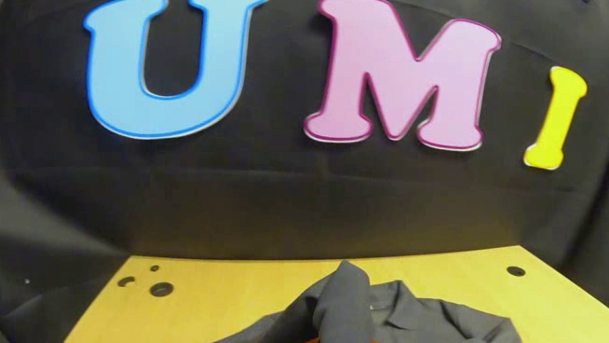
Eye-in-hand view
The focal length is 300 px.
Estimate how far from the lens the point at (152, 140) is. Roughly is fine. 0.49 m
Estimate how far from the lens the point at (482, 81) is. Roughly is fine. 0.49 m
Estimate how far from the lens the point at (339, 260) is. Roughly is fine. 0.66 m
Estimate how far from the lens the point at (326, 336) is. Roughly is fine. 0.12 m
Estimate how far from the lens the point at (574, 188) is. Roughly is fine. 0.57 m
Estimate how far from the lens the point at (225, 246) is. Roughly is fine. 0.63 m
